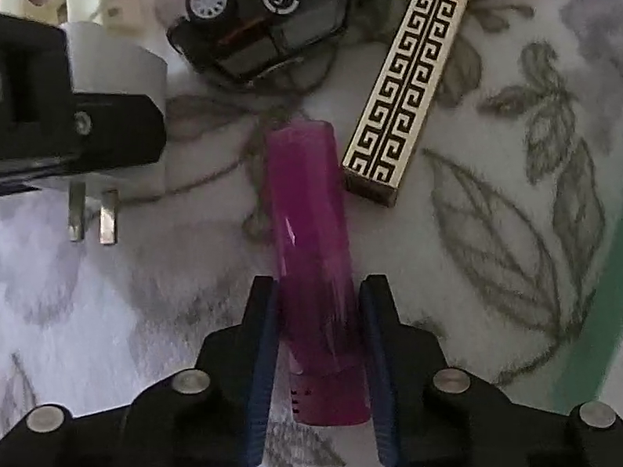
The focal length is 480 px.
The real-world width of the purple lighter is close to 19mm.
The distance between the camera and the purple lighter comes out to 117mm.
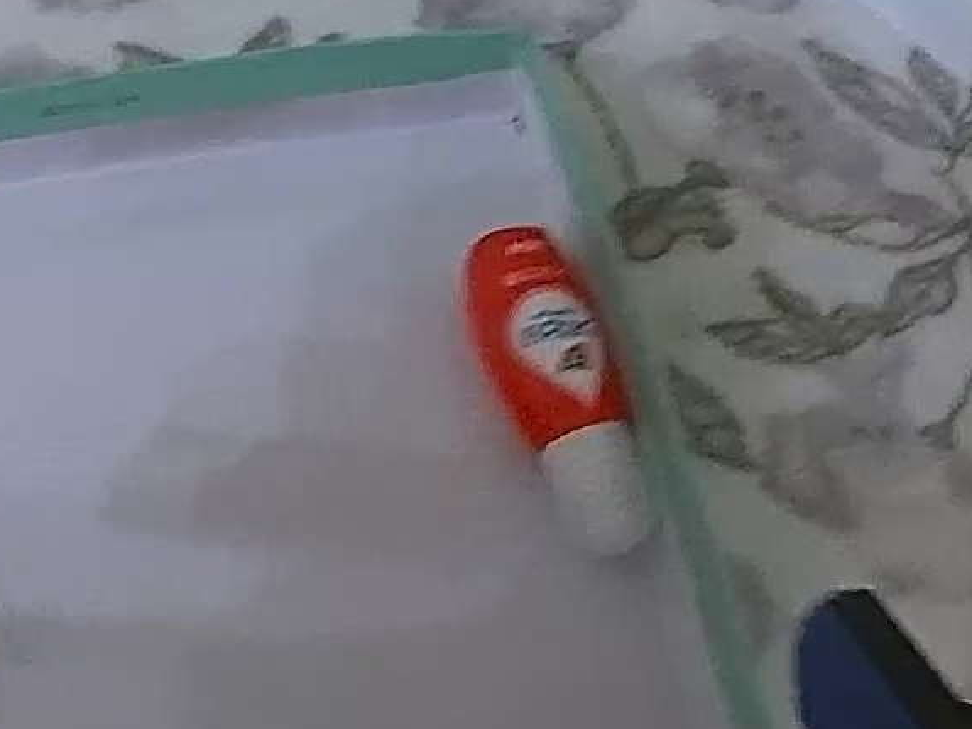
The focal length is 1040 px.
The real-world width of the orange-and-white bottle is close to 26mm.
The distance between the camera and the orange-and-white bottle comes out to 209mm.
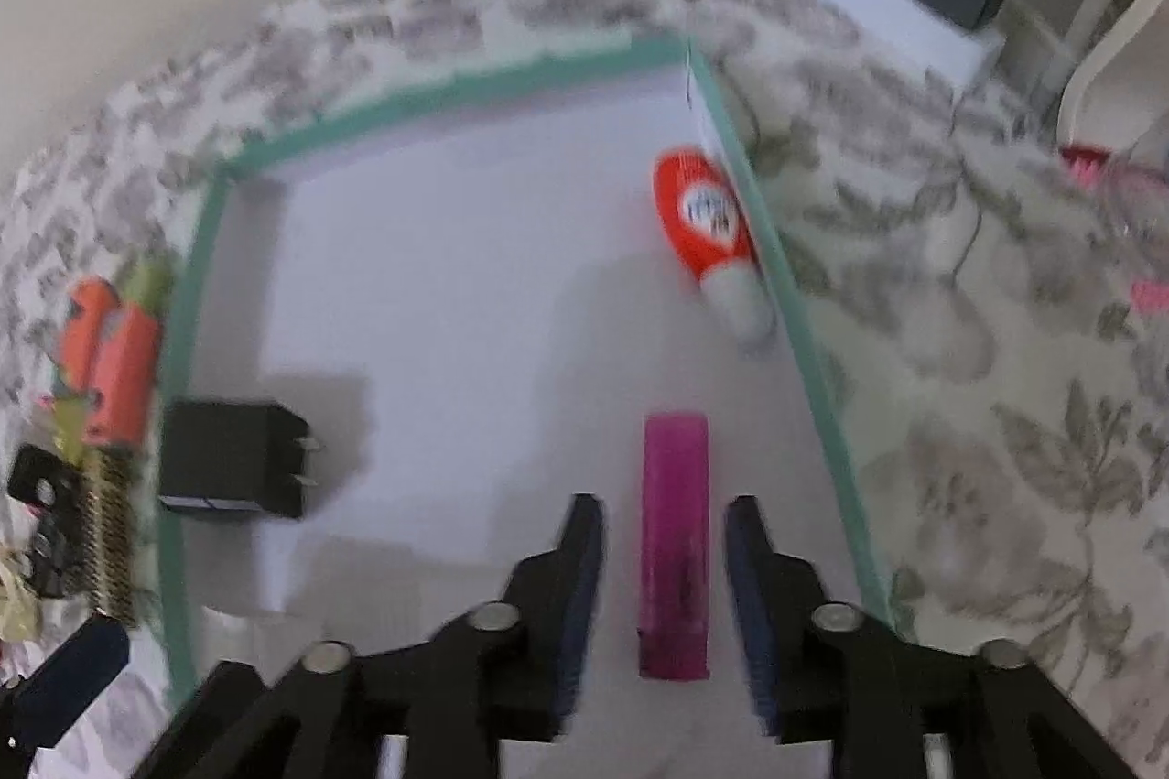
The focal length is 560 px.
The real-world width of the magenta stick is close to 20mm.
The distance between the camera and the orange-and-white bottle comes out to 184mm.
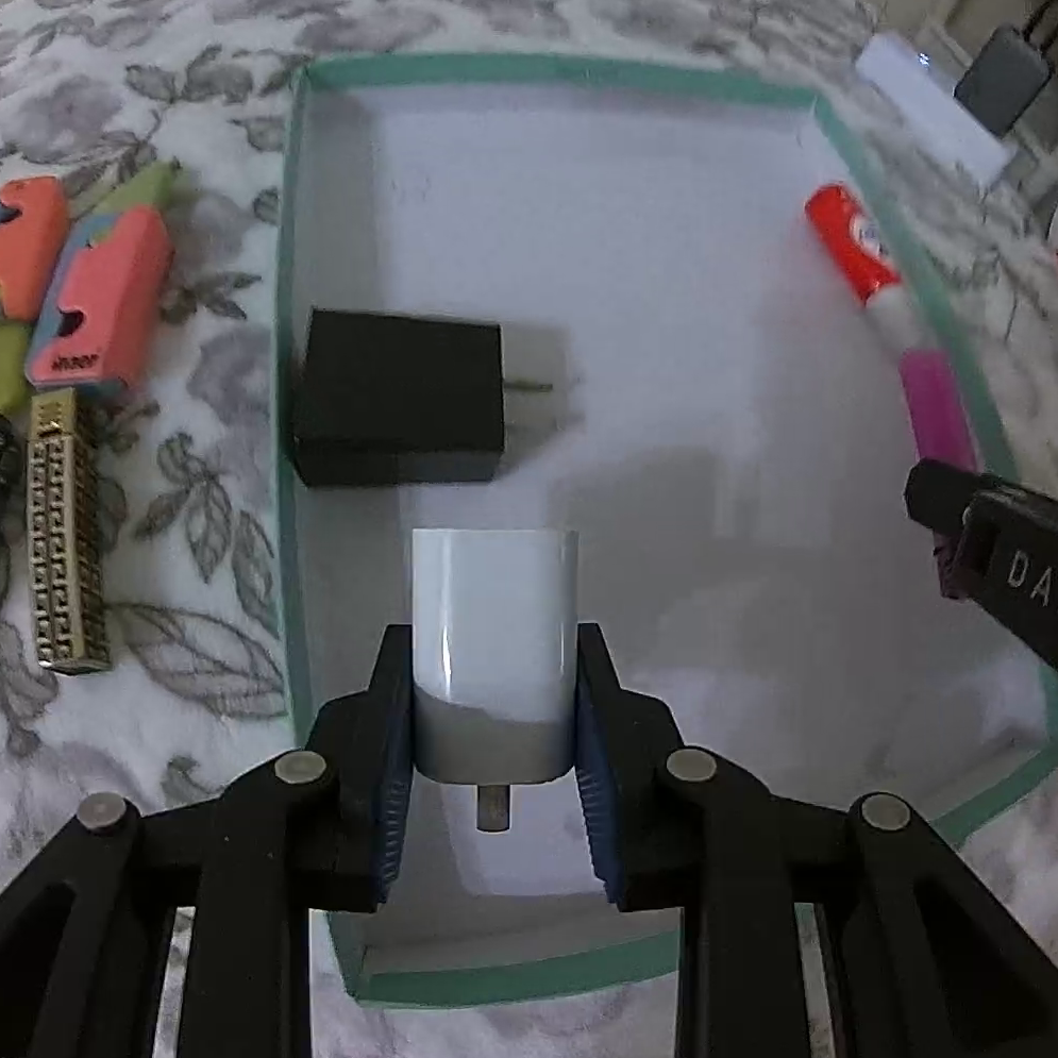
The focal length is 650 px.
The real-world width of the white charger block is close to 25mm.
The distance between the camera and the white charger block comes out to 96mm.
